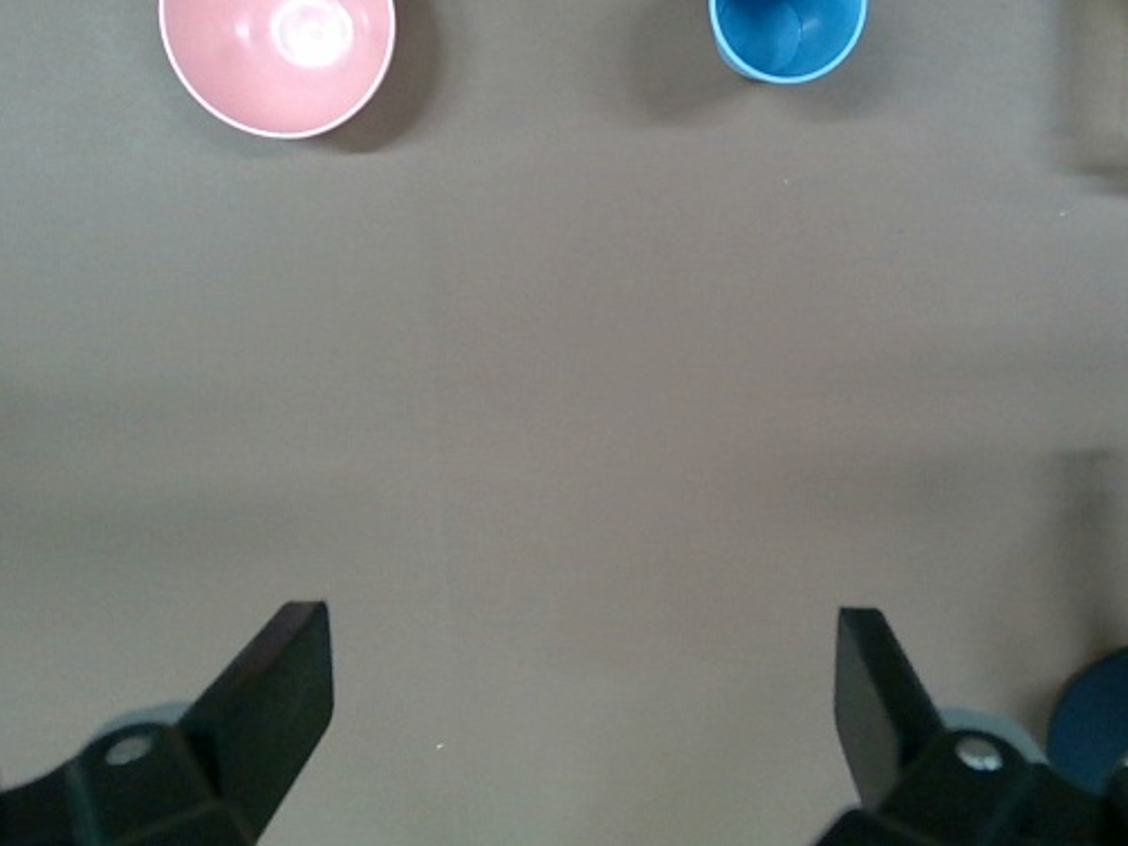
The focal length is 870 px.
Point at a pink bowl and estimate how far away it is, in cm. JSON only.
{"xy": [276, 5], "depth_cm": 54.3}
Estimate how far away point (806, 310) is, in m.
0.591
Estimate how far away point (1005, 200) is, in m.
0.584
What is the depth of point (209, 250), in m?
0.573
